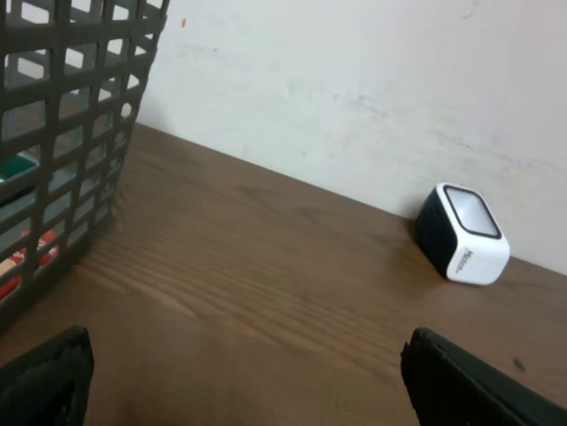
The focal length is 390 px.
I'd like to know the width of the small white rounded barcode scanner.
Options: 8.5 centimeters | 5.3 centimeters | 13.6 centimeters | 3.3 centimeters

13.6 centimeters

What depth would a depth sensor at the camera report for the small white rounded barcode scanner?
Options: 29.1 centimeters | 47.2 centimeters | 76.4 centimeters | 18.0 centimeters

47.2 centimeters

